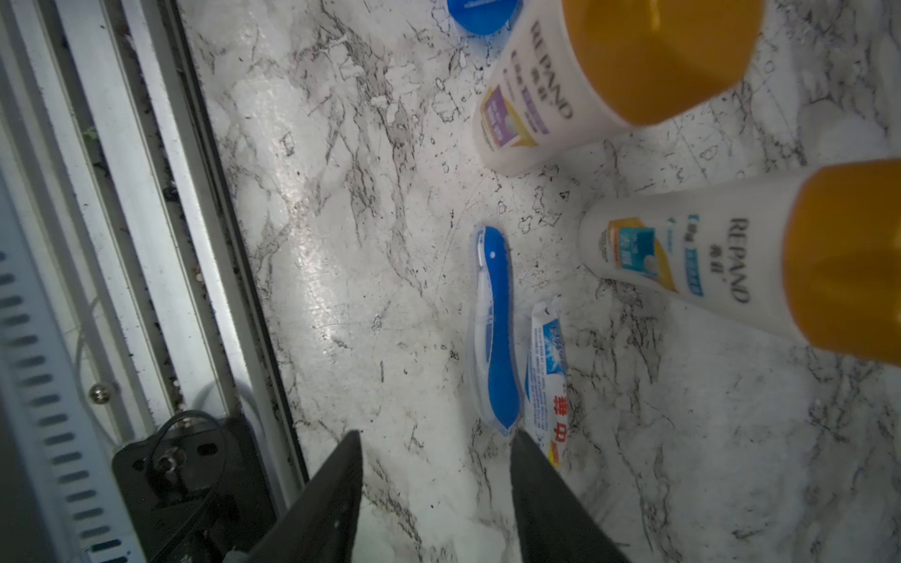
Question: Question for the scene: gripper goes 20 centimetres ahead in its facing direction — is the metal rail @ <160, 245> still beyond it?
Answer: Nope

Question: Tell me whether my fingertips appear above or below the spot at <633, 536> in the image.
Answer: Above

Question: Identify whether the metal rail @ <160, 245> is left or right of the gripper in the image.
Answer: Left

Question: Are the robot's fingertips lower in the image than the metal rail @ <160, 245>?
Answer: Yep

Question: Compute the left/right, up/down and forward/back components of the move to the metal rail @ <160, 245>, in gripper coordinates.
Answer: Left by 14.6 centimetres / up by 2.7 centimetres / forward by 8.8 centimetres

